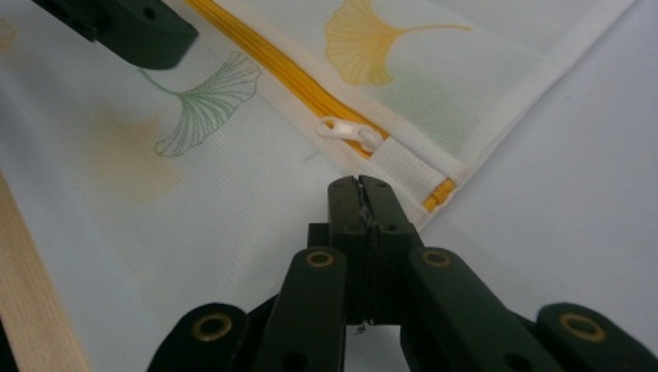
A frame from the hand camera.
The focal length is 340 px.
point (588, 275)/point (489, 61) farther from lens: point (489, 61)
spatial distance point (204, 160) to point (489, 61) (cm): 12.0
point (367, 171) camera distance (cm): 11.8
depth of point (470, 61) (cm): 13.6
